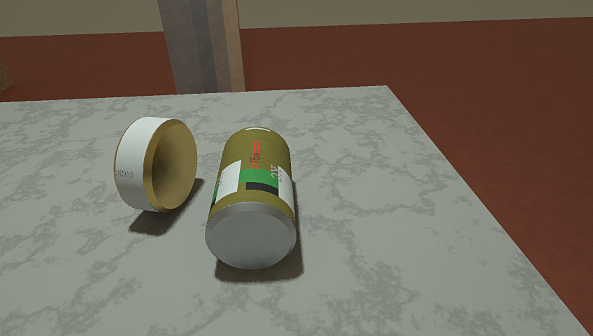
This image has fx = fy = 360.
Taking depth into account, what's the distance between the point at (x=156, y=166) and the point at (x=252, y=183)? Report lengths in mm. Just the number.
90
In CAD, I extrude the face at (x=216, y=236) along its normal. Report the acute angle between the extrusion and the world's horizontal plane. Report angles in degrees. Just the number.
0
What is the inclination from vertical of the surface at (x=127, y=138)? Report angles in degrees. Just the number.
62
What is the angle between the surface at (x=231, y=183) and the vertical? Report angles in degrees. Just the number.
65
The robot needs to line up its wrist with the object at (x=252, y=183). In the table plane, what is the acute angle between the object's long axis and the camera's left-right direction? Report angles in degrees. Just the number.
87
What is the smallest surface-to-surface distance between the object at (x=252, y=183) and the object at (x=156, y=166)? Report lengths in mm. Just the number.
28
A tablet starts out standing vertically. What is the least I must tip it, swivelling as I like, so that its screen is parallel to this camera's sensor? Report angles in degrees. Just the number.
33
